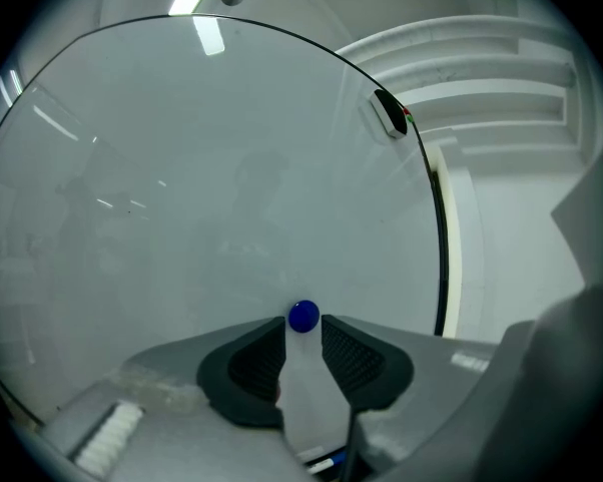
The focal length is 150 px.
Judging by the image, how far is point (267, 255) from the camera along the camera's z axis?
0.401 ft

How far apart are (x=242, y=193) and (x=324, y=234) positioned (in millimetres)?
84

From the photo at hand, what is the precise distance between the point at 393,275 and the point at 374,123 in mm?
275

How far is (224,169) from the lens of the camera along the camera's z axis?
112mm

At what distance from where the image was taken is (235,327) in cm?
10.5

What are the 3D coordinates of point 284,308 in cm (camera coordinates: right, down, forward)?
(-1.4, 5.8, 12.4)

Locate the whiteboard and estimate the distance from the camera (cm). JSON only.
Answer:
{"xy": [225, 180], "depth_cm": 11.2}

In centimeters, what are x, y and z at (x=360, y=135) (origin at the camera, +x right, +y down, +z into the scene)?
(9.3, -16.4, 20.0)

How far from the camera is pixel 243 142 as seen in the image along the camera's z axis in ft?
0.396

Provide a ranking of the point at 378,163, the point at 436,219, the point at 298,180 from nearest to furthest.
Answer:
the point at 298,180 < the point at 378,163 < the point at 436,219

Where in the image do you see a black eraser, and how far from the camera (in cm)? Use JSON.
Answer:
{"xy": [390, 112], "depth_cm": 22.6}

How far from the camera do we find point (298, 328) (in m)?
0.128

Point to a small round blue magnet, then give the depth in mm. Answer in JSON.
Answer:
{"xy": [304, 317], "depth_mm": 128}

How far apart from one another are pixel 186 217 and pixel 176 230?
0.041ft

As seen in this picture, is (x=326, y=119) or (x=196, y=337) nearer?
(x=196, y=337)

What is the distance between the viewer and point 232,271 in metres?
0.109

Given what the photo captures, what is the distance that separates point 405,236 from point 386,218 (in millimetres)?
58

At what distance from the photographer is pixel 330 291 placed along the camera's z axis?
14.6 cm

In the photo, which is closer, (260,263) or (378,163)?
(260,263)

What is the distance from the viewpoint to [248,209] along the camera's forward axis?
4.66 inches
